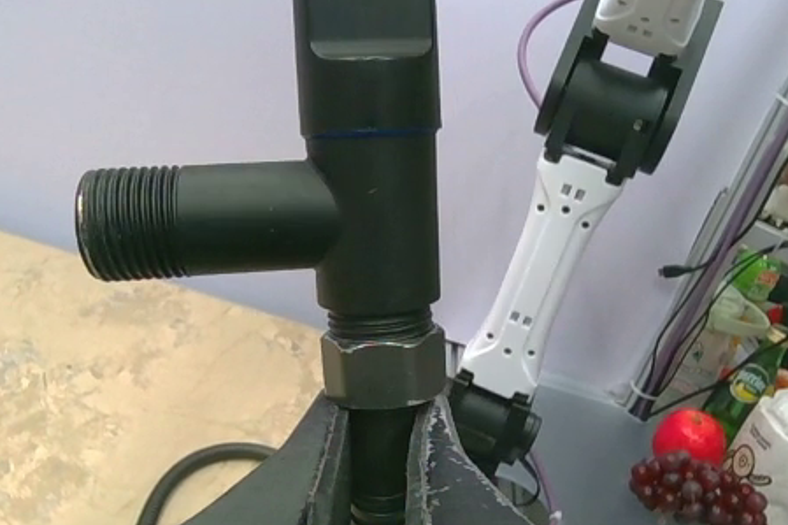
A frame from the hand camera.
Operator: Looking at the picture, what's the actual width of the threaded outlet at (123, 204) (millimetres)? Just the number.
Robot: 16
Operator: Looking at the picture, what's the actual width of the black fitting at (257, 216) (millimetres)? Just the number.
Robot: 19
Operator: What's the z-distance of the black fitting at (257, 216) from the camera (millimetres)? Just the number.
Robot: 117
